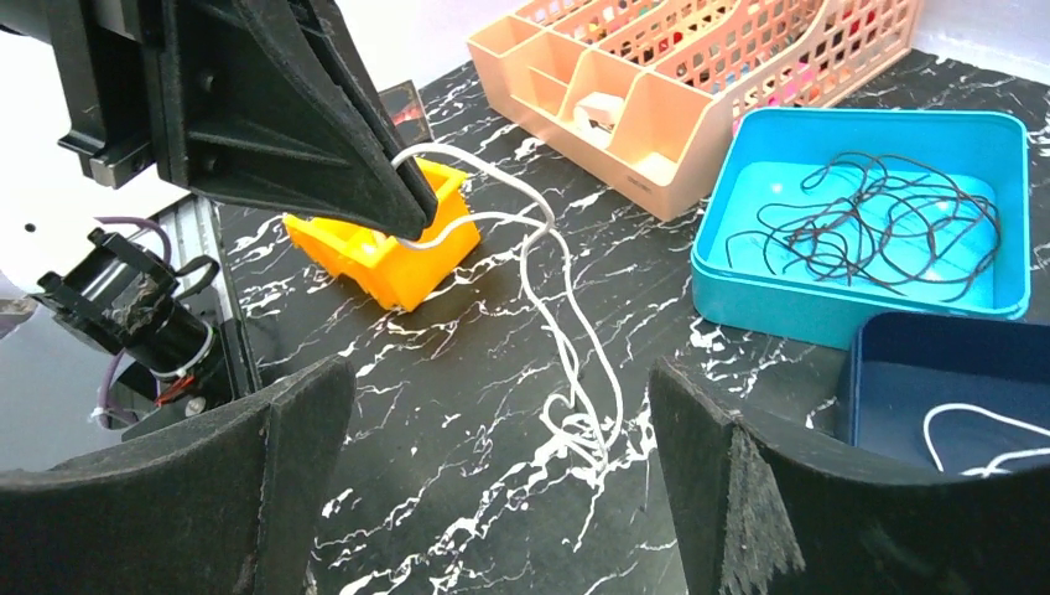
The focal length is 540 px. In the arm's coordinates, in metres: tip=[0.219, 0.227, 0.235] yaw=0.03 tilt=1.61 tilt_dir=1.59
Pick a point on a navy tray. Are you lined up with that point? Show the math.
Navy tray: at (928, 360)
Where the gripper would land if lowered straight down: (615, 579)
Gap right in the image: about 0.207 m
Gap up in the image: about 0.101 m
Image right, in the arm's axes = (cos(yaw), sin(yaw)) = (cos(0.03), sin(0.03)) = (1.000, 0.030)
Image up, in the arm's axes = (-sin(yaw), cos(yaw)) = (-0.030, 1.000)
Move = gap right * image right + gap up * image up = 0.207 * (1.000, 0.030) + 0.101 * (-0.030, 1.000) = (0.204, 0.107) m
Goal = tip + move = (0.219, 0.227) + (0.204, 0.107) = (0.423, 0.334) m
Length of the move = sqrt(0.204^2 + 0.107^2) = 0.230 m
Lined up (within 0.02 m)? 0.230 >= 0.02, so no
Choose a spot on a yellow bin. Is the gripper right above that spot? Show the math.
Yellow bin: at (399, 273)
Where the gripper would land if lowered straight down: (615, 579)
Gap right in the image: about -0.145 m
Gap up in the image: about 0.237 m
Image right, in the arm's axes = (cos(yaw), sin(yaw)) = (cos(0.03), sin(0.03)) = (1.000, 0.030)
Image up, in the arm's axes = (-sin(yaw), cos(yaw)) = (-0.030, 1.000)
Move = gap right * image right + gap up * image up = -0.145 * (1.000, 0.030) + 0.237 * (-0.030, 1.000) = (-0.152, 0.233) m
Goal = tip + move = (0.219, 0.227) + (-0.152, 0.233) = (0.067, 0.460) m
Length of the move = sqrt((-0.152)^2 + 0.233^2) = 0.278 m
Lined up (within 0.02 m)? 0.278 >= 0.02, so no
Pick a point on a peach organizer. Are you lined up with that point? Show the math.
Peach organizer: at (628, 79)
Where the gripper would land if lowered straight down: (615, 579)
Gap right in the image: about 0.076 m
Gap up in the image: about 0.397 m
Image right, in the arm's axes = (cos(yaw), sin(yaw)) = (cos(0.03), sin(0.03)) = (1.000, 0.030)
Image up, in the arm's axes = (-sin(yaw), cos(yaw)) = (-0.030, 1.000)
Move = gap right * image right + gap up * image up = 0.076 * (1.000, 0.030) + 0.397 * (-0.030, 1.000) = (0.064, 0.399) m
Goal = tip + move = (0.219, 0.227) + (0.064, 0.399) = (0.283, 0.626) m
Length of the move = sqrt(0.064^2 + 0.399^2) = 0.404 m
Lined up (within 0.02 m)? 0.404 >= 0.02, so no
